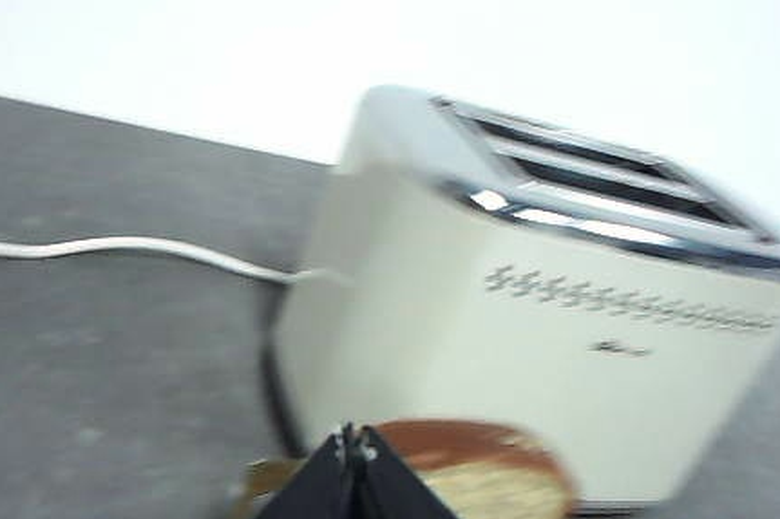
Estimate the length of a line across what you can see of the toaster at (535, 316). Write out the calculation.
True size ~ 24.7 cm
Edges: (304, 251), (756, 379)
Apparent size = sqrt((756 - 304)**2 + (379 - 251)**2) = 470 px
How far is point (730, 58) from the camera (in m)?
0.849
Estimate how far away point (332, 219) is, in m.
0.414
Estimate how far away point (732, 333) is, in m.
0.404
